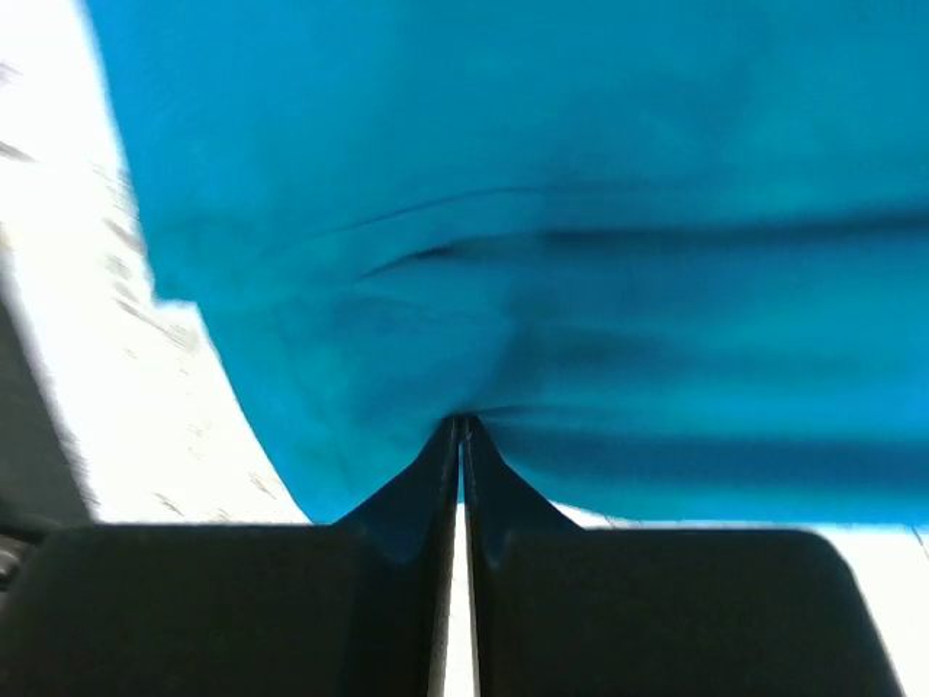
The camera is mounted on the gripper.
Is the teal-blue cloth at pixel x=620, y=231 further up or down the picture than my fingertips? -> up
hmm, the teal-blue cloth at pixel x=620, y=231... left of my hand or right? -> right
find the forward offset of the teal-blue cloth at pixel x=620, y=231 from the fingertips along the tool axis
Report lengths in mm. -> 12
